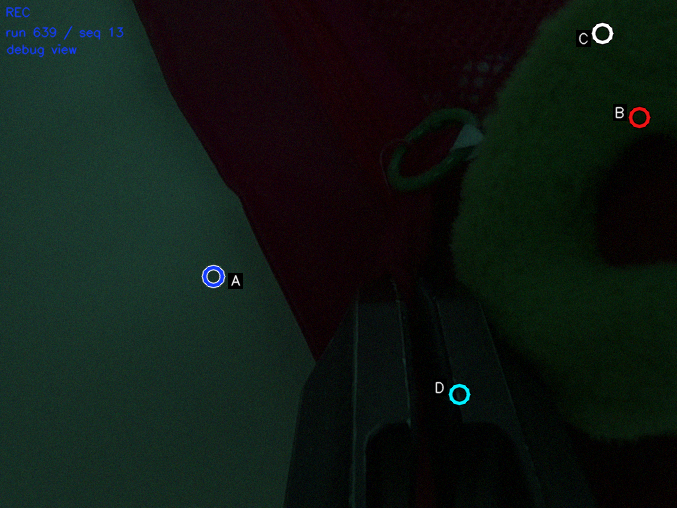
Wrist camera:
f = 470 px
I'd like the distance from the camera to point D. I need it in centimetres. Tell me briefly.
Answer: Looking through the camera, point D is about 5.9 cm away.
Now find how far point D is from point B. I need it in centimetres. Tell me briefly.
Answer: A string stretched from point B to point D would measure 4.8 cm.
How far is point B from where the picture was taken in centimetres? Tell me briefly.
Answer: Measured from the camera, point B is 6.7 cm away.
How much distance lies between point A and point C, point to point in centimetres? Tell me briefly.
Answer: The vector from point A to point C has a length of 9.0 cm.
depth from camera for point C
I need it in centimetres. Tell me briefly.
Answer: The camera sees point C at a depth of 6.5 cm.
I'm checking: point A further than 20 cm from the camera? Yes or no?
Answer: no
